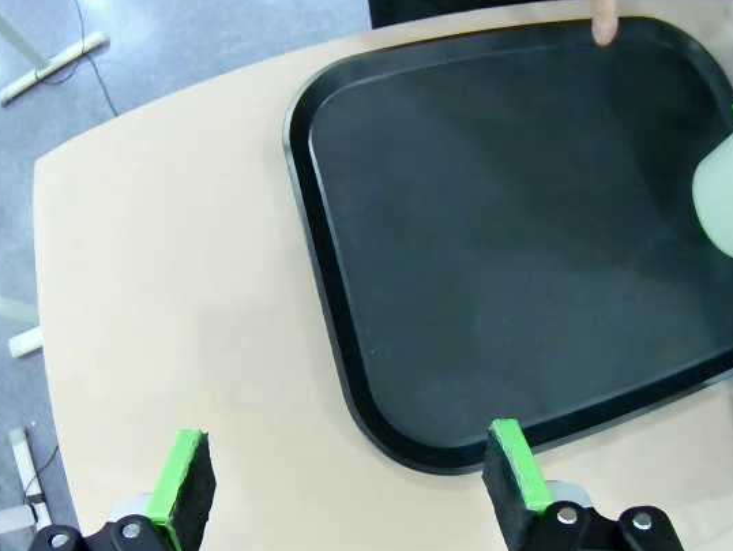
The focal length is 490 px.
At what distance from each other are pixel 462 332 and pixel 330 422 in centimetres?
9.1

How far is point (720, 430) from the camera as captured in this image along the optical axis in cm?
25.2

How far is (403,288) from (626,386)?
147 mm

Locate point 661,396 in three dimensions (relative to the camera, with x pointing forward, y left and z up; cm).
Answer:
(24.8, -17.4, -6.8)

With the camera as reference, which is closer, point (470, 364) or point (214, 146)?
point (470, 364)

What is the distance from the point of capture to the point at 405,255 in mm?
287

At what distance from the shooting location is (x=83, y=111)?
140.5 cm

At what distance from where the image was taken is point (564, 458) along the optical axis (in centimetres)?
25.8

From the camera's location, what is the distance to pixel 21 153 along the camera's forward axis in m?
1.41

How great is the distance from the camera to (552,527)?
88 mm

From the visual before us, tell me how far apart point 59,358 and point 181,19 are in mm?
1548

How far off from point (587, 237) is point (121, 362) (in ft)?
0.99

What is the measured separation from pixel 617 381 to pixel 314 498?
191mm

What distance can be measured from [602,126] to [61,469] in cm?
147.9

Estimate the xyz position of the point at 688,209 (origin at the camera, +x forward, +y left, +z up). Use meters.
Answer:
(0.283, -0.218, 0.047)

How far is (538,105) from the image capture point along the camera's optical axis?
0.31 metres

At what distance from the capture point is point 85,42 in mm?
1445

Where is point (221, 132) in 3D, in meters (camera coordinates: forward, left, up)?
(0.319, 0.098, 0.098)

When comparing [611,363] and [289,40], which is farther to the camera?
[289,40]

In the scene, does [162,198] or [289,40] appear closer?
[162,198]

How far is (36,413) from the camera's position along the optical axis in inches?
46.61
